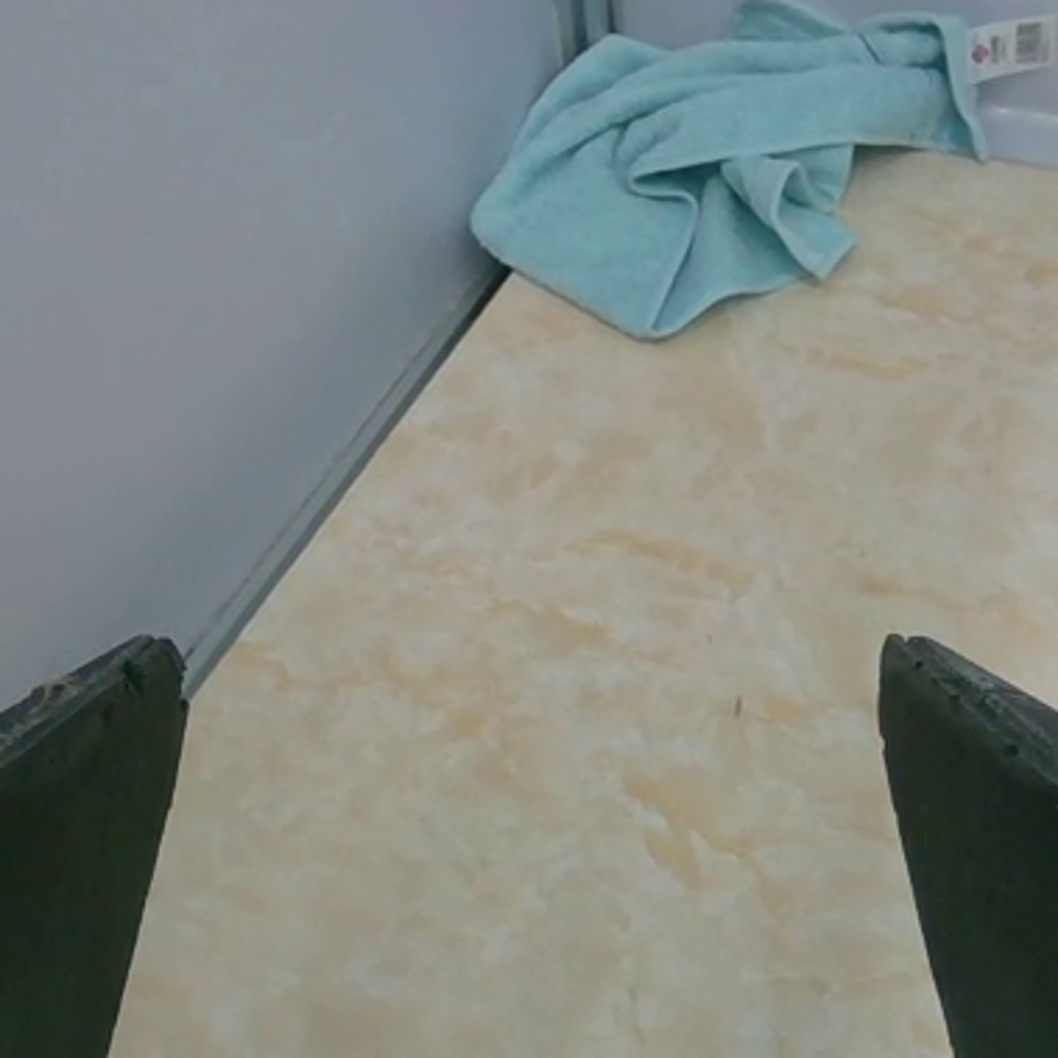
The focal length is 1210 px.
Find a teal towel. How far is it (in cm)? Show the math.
Location: (660, 202)
Edges: (485, 244), (968, 61)
Apparent span = √((968 − 485)² + (244 − 61)²) = 517 px
Real span ≈ 27.9 cm
Depth = focal length × real span / apparent span = 1210 × 27.9 / 517 = 65.3 cm
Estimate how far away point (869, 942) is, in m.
0.405
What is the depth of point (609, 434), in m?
0.570
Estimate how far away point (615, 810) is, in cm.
44.8
